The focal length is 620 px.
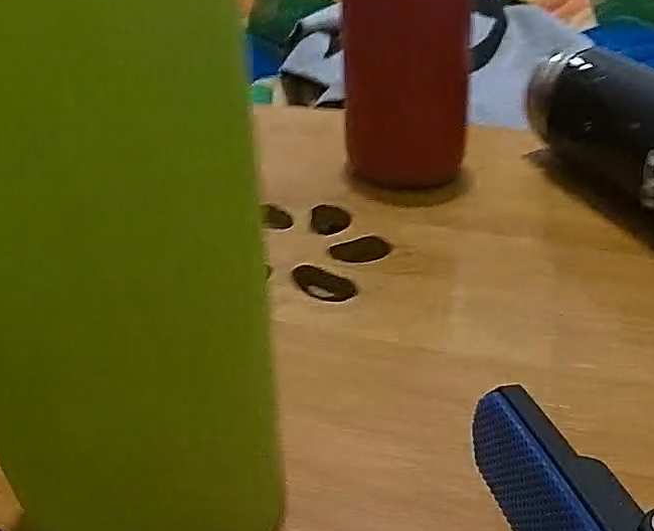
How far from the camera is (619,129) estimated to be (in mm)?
242

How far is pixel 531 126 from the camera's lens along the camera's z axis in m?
0.296

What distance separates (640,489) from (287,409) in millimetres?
104

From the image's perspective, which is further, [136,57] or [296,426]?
[296,426]

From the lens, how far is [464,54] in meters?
0.259

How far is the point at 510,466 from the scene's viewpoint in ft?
0.338

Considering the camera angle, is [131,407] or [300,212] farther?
[300,212]

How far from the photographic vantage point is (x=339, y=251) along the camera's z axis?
241mm

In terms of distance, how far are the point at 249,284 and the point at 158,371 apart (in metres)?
0.022

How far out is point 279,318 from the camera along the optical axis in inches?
8.15

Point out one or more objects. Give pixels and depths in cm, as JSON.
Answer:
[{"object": "green cup", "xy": [61, 156], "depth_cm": 7.3}, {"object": "red flask", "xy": [405, 55], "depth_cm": 24.7}]

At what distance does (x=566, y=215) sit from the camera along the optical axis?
263mm

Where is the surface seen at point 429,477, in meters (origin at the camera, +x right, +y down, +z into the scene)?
(0.028, 0.055, 0.154)

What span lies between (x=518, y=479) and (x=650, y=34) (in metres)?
0.815

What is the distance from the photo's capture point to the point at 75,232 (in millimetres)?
78

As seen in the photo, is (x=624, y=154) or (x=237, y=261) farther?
(x=624, y=154)

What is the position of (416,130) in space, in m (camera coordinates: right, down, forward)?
(0.040, -0.058, 0.266)

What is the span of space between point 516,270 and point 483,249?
1.7 centimetres
